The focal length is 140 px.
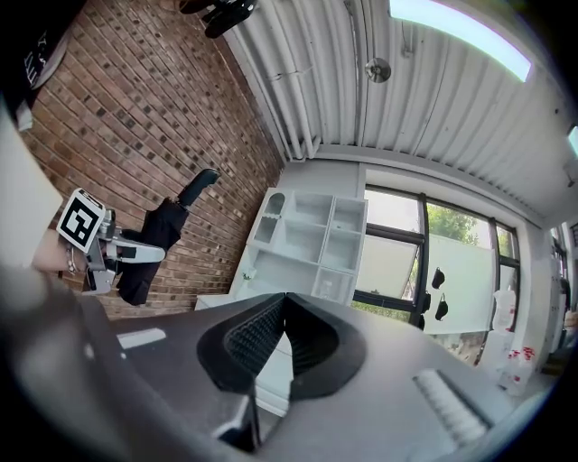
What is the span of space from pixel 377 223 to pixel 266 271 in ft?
4.859

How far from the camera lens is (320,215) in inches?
54.32

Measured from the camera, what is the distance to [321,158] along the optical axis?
177.0 centimetres

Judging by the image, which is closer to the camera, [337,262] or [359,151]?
[337,262]

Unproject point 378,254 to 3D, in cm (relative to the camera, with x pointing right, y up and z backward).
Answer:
(113.3, -32.9, -149.1)

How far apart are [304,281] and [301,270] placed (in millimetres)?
108

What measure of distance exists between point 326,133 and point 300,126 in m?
0.350

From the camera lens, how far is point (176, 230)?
219 mm

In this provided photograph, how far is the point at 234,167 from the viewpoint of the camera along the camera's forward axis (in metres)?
1.058

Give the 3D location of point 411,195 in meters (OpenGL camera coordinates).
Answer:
(1.737, 0.451, -1.497)

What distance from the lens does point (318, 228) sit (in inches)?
46.02

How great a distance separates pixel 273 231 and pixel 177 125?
1.039 m

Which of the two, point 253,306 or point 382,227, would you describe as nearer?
point 253,306

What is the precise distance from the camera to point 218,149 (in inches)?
33.97

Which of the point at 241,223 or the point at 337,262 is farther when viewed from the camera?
the point at 241,223

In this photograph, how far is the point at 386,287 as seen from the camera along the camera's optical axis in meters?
1.354

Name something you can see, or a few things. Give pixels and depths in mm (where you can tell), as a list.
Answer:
- umbrella [163,229]: 196 mm
- brick wall [153,118]

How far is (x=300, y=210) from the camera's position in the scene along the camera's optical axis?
57.71 inches
